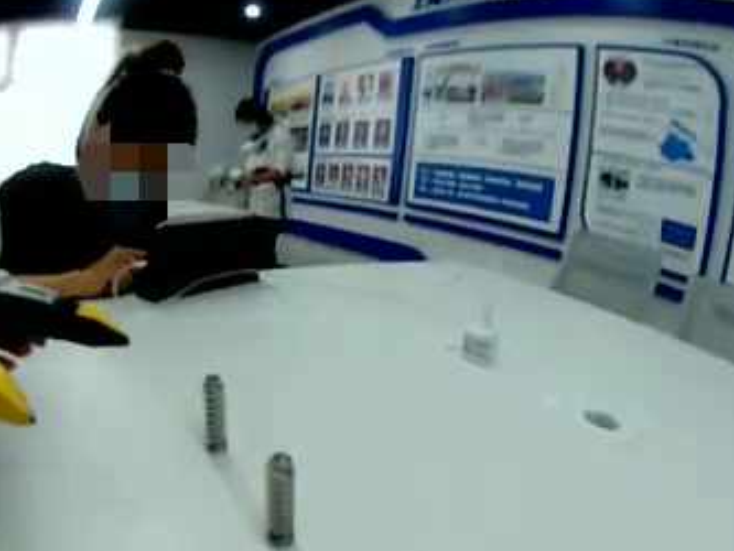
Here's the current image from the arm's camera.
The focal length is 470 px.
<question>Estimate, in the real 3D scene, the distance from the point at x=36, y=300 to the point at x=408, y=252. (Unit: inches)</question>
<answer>about 115.2 in</answer>
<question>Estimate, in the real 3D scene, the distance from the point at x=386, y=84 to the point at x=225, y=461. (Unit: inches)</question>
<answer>about 128.2 in</answer>
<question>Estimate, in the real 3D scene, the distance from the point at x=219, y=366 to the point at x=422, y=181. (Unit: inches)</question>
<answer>about 105.1 in</answer>
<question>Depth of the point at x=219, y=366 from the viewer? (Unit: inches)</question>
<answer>about 17.8 in</answer>
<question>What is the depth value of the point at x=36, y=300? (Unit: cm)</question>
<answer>about 25.0 cm</answer>
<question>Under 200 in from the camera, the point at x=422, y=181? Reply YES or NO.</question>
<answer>YES</answer>
